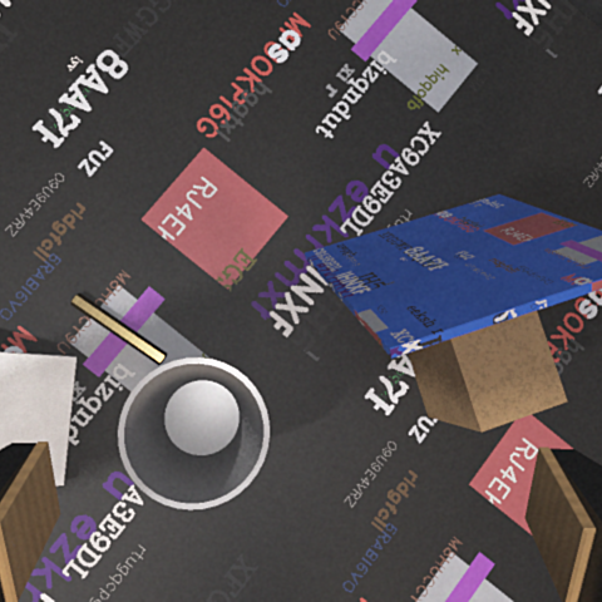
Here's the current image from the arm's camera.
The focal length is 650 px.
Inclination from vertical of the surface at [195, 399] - 90°
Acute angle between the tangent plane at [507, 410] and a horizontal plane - 0°
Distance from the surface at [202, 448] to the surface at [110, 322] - 10.3 cm
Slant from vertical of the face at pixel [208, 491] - 7°
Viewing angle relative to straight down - 8°
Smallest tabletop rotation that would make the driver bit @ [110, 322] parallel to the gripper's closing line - 34°
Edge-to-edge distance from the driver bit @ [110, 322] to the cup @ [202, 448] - 1.7 cm
